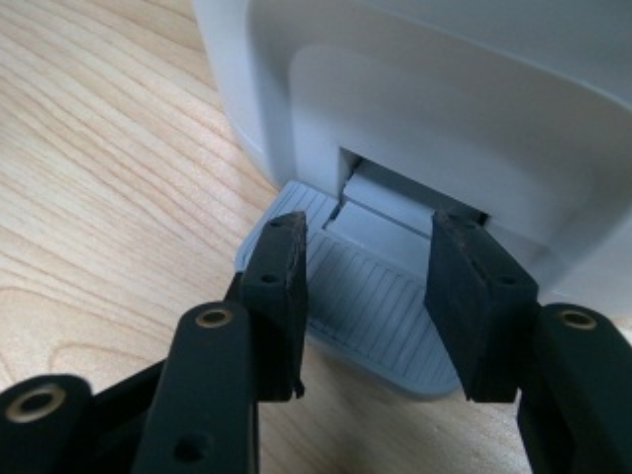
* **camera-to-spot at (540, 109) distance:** 2.5 in
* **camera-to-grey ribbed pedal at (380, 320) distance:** 4.3 in
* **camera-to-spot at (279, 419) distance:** 4.2 in
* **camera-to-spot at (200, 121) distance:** 6.2 in
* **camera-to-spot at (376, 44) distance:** 2.9 in
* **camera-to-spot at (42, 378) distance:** 2.4 in
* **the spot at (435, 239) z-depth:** 3.6 in
